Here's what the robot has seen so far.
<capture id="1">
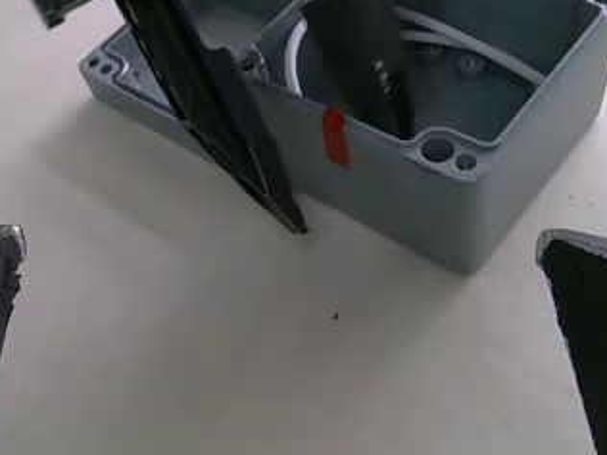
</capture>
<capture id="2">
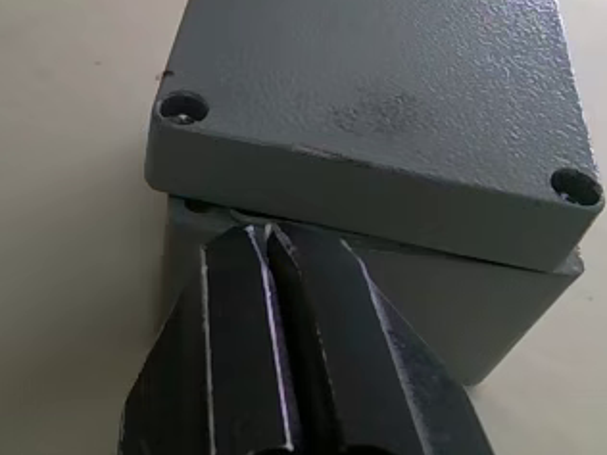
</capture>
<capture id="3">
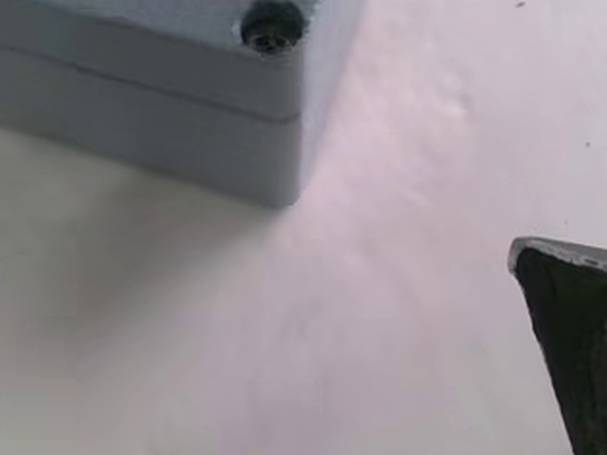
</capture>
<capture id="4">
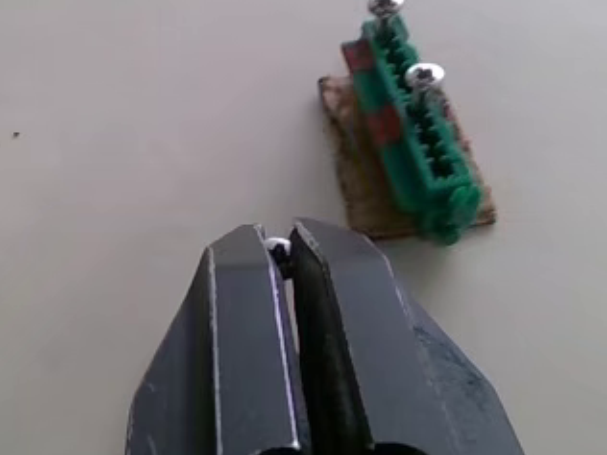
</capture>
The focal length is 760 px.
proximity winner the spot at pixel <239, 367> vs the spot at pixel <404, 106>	The spot at pixel <239, 367>.
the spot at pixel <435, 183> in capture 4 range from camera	0.126 m.
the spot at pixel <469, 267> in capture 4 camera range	0.132 m.
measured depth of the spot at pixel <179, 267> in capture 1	0.215 m.
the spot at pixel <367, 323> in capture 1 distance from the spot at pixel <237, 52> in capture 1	0.124 m.
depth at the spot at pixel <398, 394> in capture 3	0.126 m.
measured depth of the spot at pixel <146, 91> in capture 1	0.251 m.
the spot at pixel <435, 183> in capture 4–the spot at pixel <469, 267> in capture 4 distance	0.017 m.
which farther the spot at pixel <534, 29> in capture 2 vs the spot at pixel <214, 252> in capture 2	The spot at pixel <534, 29> in capture 2.
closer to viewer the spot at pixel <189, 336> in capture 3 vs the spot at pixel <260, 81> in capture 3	The spot at pixel <260, 81> in capture 3.
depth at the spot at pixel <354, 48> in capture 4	0.147 m.
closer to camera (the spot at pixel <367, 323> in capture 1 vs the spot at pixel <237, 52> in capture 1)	The spot at pixel <367, 323> in capture 1.
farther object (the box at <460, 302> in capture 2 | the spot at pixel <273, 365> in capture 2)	The box at <460, 302> in capture 2.
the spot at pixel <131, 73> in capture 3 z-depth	0.098 m.
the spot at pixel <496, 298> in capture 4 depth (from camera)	0.129 m.
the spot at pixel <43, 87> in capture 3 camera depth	0.109 m.
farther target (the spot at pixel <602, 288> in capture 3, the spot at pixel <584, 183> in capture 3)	The spot at pixel <584, 183> in capture 3.
